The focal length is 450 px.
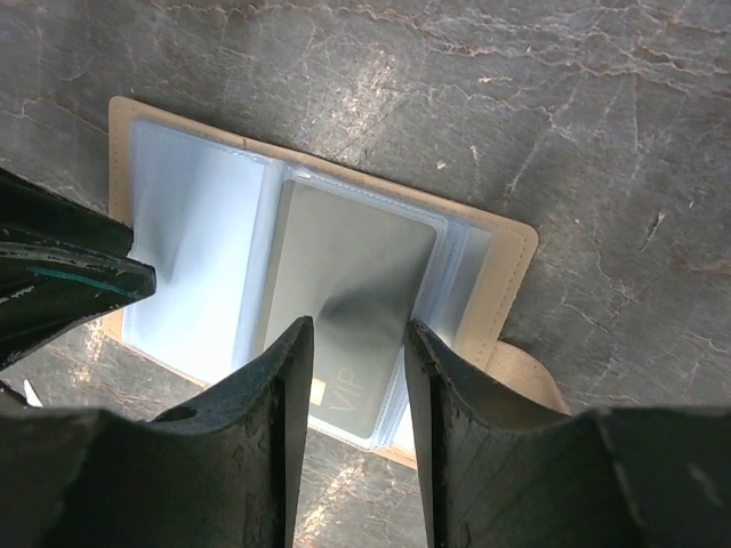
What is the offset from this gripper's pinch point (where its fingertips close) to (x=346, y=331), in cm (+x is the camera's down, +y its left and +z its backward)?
(0.3, 0.4, -1.4)

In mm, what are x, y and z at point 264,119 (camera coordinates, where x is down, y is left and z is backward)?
(-54, 34, -153)

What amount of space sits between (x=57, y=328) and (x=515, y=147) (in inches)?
6.24

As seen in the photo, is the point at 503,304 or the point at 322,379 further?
the point at 322,379

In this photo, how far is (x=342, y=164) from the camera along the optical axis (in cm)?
15.1

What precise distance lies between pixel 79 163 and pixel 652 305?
216 mm

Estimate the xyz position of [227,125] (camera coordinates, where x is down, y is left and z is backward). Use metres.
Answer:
(-0.053, 0.048, -0.157)

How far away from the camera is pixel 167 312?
18.3cm

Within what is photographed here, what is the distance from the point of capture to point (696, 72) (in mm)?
117

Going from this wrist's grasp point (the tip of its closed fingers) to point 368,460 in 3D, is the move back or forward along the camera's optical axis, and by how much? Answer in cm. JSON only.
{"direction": "forward", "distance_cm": 3.7}

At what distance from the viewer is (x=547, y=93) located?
0.419 ft

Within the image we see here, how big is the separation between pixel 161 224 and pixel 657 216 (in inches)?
6.64

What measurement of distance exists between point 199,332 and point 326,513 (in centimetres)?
10.0

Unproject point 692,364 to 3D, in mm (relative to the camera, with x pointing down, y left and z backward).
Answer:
(28, -104, -140)

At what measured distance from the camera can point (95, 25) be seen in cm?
16.0

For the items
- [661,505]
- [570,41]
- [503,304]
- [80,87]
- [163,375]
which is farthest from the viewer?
[163,375]

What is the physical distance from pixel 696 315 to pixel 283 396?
0.413 ft

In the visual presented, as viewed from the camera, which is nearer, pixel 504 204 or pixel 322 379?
pixel 504 204

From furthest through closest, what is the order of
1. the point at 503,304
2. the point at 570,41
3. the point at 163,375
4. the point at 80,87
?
1. the point at 163,375
2. the point at 80,87
3. the point at 503,304
4. the point at 570,41

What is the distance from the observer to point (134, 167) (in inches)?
6.76

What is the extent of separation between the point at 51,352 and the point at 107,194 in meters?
0.095

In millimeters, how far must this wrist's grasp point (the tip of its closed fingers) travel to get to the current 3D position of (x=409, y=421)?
47

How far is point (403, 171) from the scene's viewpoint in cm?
14.6

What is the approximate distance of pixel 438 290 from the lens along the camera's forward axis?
15.0 cm

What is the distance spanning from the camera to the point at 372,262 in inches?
6.00

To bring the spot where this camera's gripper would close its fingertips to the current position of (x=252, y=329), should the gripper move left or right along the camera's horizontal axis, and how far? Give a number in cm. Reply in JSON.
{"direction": "left", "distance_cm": 4.1}
